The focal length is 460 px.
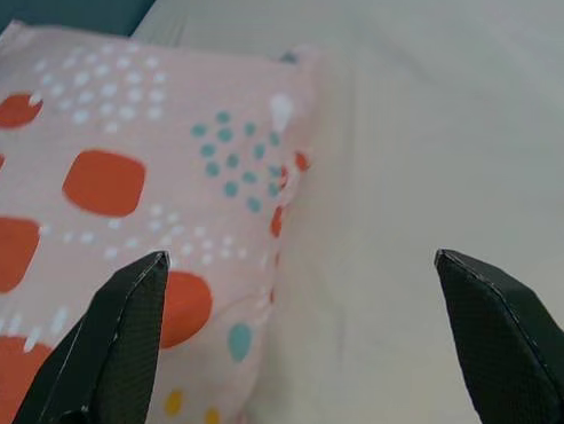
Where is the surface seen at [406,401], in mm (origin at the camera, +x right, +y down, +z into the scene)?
(95, 144, 360)

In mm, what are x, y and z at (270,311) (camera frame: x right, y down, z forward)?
(-11, 90, 425)

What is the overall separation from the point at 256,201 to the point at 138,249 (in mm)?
109

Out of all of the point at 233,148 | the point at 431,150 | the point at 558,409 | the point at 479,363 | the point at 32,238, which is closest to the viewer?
the point at 558,409

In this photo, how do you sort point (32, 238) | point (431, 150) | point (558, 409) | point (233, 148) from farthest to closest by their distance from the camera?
point (431, 150)
point (233, 148)
point (32, 238)
point (558, 409)

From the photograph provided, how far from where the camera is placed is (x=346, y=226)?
46.4 centimetres

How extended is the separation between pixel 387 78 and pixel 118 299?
22.03 inches

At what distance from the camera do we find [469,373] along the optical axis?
0.100 meters

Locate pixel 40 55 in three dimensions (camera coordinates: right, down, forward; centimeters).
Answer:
(-23.6, -15.3, 44.0)

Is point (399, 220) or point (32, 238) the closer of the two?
point (32, 238)

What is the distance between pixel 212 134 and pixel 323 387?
0.231 metres

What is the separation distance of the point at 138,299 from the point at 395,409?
0.321m

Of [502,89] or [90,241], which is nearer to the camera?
[90,241]

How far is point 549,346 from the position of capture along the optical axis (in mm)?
77

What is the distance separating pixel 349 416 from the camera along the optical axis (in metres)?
0.363

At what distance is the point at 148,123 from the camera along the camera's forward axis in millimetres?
396

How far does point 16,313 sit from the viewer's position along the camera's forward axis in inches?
11.66

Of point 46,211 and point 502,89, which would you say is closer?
point 46,211

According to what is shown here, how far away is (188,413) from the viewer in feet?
0.970

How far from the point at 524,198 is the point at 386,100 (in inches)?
7.79

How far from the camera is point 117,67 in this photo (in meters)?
0.434

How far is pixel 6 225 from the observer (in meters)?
0.327

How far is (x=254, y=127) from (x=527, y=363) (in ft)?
1.208
